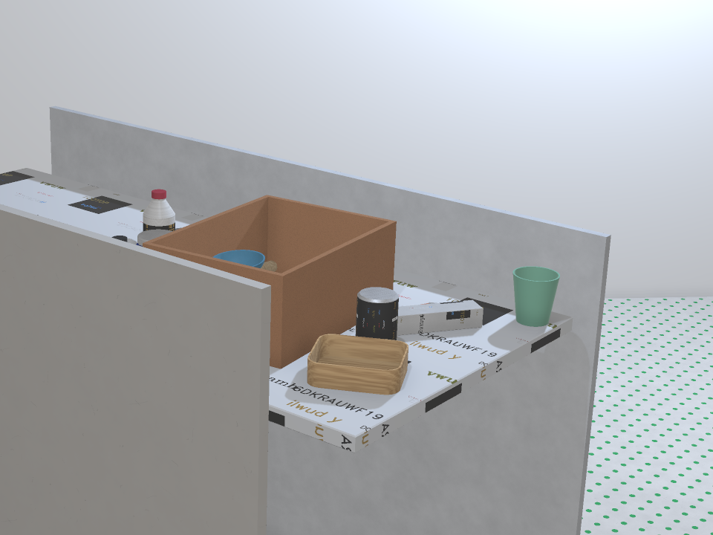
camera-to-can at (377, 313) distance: 7.9 ft
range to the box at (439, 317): 8.4 ft
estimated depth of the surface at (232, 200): 10.8 ft
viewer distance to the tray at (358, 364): 7.9 ft
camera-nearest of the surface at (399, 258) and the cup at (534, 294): the cup at (534, 294)
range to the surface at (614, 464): 12.9 ft
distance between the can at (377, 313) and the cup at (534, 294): 1.1 ft
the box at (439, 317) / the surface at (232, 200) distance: 2.9 ft
